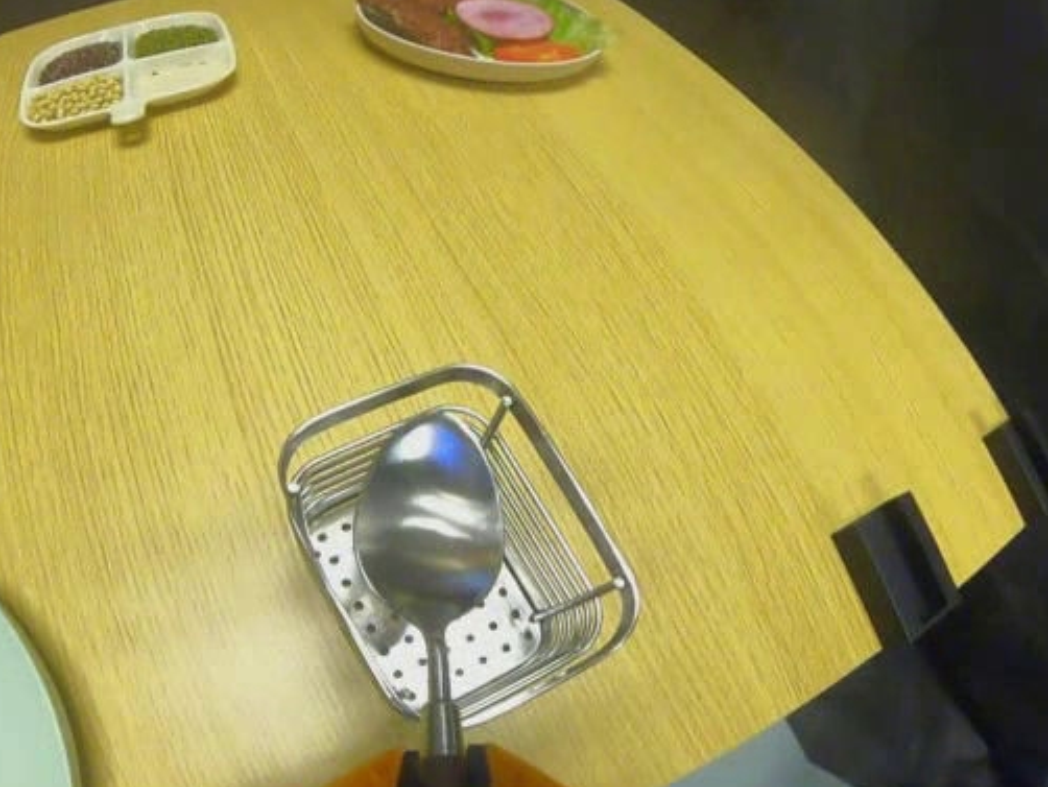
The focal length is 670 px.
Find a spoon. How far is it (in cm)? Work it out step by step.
Position in the image: (431, 499)
Edge pixels: (372, 586), (491, 586)
Apparent span = 491 - 372 = 119 px
Real span: about 2.8 cm
Distance = focal length * real span / apparent span = 670 * 2.8 / 119 = 15.8 cm
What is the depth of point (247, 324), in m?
0.309
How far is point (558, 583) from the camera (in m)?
0.274
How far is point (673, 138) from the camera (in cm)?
44.5
